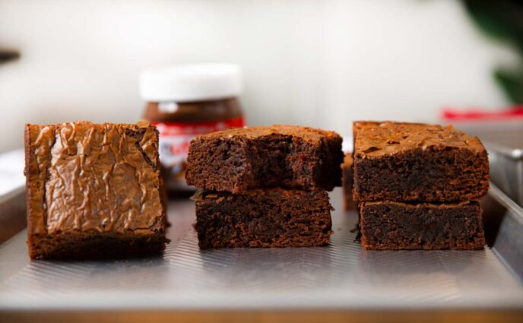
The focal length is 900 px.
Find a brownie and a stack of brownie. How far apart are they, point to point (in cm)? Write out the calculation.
Brownie: at (266, 159), depth ≈ 46.9 cm
Stack of brownie: at (264, 186), depth ≈ 47.6 cm
Offset in the image plane ≈ 1.4 cm
Depth offset = 47.6 - 46.9 = 0.7 cm
Distance = √(offset in the image plane² + depth offset²) = √(1.4² + 0.7²) = 1.6 cm
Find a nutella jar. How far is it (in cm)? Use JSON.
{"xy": [188, 110], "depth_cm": 56.4}
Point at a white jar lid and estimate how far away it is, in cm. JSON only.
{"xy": [191, 82], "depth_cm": 55.8}
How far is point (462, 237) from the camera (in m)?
0.462
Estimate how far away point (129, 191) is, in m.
0.456
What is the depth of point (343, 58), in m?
0.641
